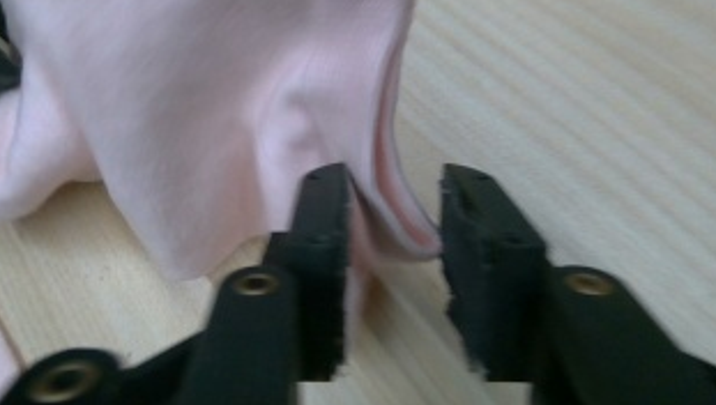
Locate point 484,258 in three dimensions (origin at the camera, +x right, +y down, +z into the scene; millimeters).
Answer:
(18, 8, 72)

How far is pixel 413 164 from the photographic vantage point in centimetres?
15.1

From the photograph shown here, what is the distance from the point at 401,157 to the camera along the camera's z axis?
0.501 ft

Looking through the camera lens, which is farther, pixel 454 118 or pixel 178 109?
pixel 454 118

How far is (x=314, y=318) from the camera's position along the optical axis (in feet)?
0.239

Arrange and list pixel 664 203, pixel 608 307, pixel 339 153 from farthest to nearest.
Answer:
pixel 664 203 → pixel 339 153 → pixel 608 307

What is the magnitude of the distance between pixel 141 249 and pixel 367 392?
8.1cm

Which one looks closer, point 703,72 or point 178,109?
point 178,109

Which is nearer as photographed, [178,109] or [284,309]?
[284,309]

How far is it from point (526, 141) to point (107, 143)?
114 millimetres

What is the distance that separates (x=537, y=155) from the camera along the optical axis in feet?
0.482

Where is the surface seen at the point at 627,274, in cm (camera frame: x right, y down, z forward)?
(7.1, 1.9, 13.4)

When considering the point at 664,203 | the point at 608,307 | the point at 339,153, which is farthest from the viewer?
the point at 664,203

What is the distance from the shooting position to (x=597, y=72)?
15.2 centimetres

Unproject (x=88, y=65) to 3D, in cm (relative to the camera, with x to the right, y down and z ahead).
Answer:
(-6.4, -3.3, 11.6)

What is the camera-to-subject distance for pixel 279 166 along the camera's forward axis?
0.108 meters

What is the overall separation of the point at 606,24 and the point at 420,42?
0.059 m

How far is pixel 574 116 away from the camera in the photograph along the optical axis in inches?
5.86

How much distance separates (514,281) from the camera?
0.235 feet

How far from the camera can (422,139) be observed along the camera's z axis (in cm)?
15.3

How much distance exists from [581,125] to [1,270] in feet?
0.616

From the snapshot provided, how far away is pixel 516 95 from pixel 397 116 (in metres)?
0.037
